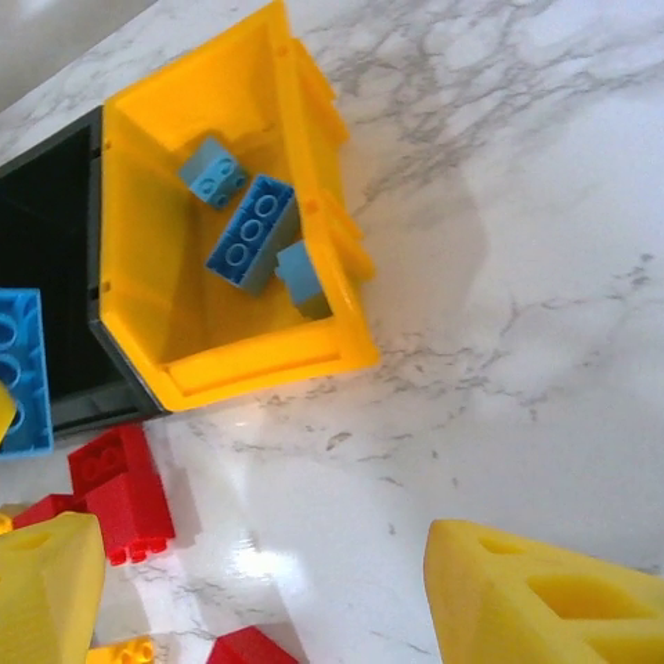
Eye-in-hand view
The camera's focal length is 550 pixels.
Q: How far in front of the tool tip does the black bins at (x=26, y=195) sit along the tool axis, ignoring sideways offset? [inches]
A: 12.4 inches
Q: Where is the black bins at (x=26, y=195) left-right relative to the gripper fingers, and how far? [inches]
A: 6.6 inches to the left
